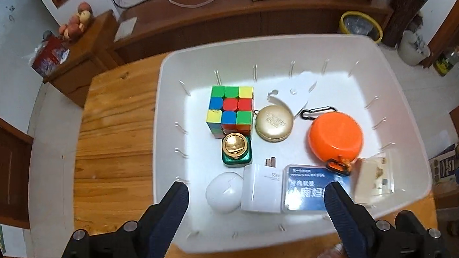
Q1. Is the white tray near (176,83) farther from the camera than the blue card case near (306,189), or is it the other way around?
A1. the white tray

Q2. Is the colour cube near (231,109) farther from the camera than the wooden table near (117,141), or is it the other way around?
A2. the wooden table

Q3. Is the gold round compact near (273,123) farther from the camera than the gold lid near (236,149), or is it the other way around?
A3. the gold round compact

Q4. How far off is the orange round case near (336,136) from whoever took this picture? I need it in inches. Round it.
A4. 9 in

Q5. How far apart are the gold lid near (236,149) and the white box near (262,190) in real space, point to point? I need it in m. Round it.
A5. 0.06 m

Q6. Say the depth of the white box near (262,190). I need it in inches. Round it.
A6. 9 in

